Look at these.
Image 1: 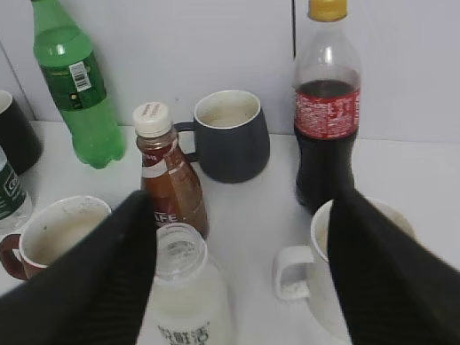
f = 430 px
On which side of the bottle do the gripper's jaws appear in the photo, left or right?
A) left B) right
B

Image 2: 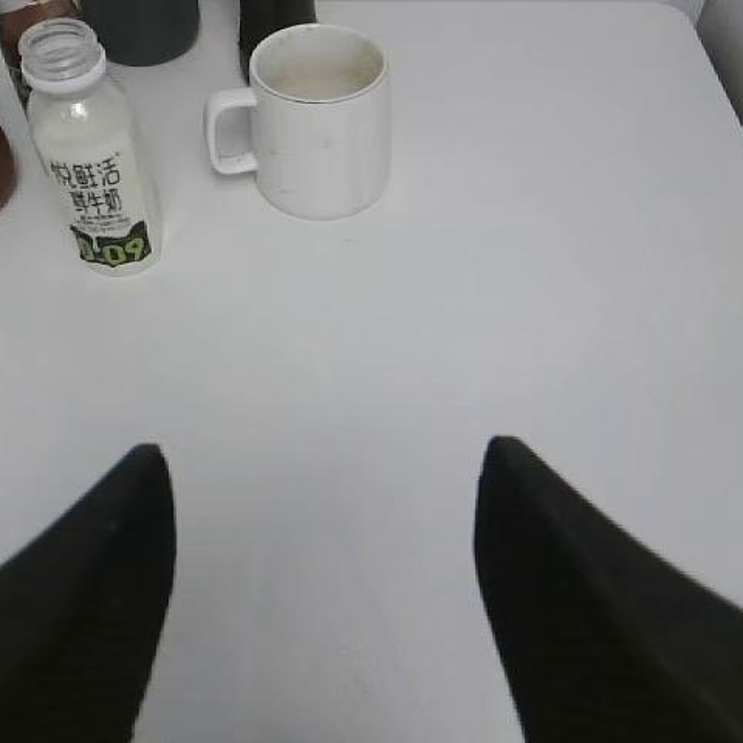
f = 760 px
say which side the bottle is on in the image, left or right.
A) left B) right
A

